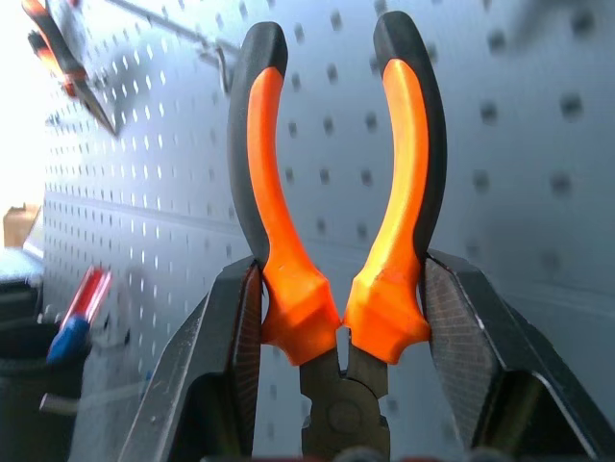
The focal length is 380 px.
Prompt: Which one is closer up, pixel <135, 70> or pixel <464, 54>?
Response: pixel <464, 54>

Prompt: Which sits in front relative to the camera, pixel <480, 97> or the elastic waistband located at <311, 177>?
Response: can't see any elastic waistband

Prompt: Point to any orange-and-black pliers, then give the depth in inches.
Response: <386, 252>, 3.4 inches

